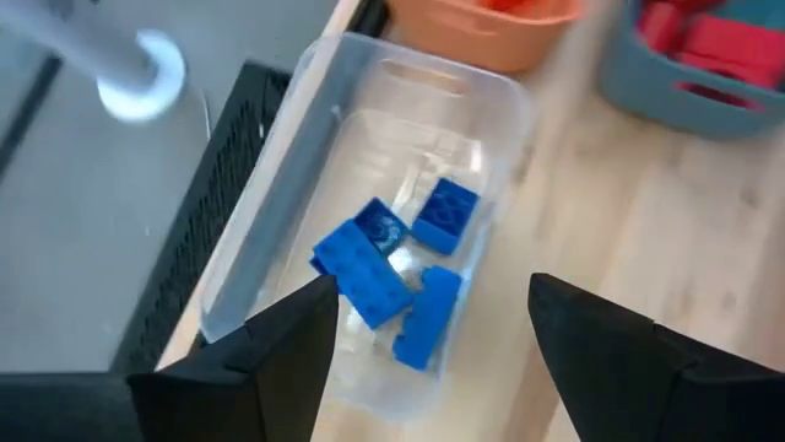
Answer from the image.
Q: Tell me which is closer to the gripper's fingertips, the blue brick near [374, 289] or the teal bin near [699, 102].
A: blue brick
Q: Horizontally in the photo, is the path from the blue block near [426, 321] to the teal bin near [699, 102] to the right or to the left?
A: right
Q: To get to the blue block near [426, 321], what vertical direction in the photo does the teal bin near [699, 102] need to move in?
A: down
